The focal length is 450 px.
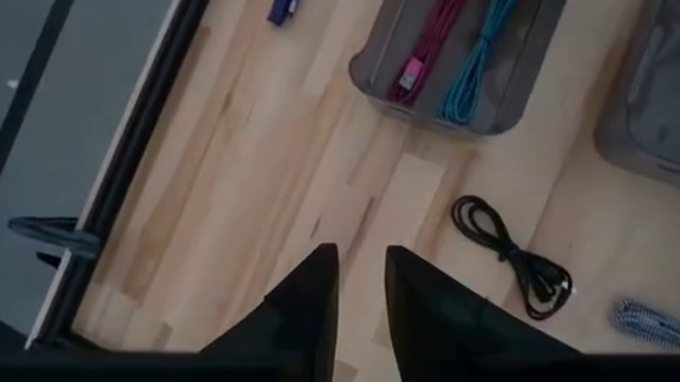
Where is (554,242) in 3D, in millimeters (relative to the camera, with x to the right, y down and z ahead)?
(192, 47, 405)

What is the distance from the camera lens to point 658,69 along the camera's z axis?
0.403 metres

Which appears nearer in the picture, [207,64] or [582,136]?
[582,136]

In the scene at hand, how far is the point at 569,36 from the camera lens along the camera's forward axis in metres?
0.419

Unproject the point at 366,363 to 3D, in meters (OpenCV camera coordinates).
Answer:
(0.024, 0.163, 0.422)

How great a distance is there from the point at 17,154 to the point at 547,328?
1.762 meters

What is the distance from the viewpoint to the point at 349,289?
16.92 inches

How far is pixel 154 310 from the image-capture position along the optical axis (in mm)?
458

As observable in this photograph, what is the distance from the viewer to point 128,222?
0.470 metres

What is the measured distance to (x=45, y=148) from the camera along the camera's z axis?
4.978 feet

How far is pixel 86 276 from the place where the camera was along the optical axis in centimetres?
46.7

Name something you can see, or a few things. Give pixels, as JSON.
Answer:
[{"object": "teal cable", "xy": [489, 35]}, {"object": "maroon cable", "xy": [438, 24]}]

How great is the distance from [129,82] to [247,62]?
3.997 feet

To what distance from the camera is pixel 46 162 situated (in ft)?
4.959

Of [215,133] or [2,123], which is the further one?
[2,123]

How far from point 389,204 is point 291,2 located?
22.5cm

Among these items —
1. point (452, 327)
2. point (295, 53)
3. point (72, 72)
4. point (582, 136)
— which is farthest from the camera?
point (72, 72)

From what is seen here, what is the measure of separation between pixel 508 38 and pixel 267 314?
424 millimetres
